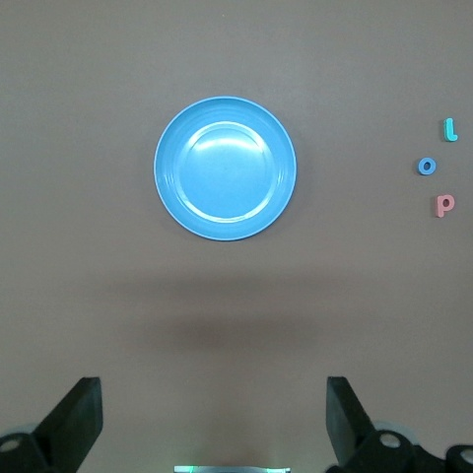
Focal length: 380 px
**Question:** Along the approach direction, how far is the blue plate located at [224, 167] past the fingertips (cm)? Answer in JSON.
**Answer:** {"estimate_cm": 39.4}

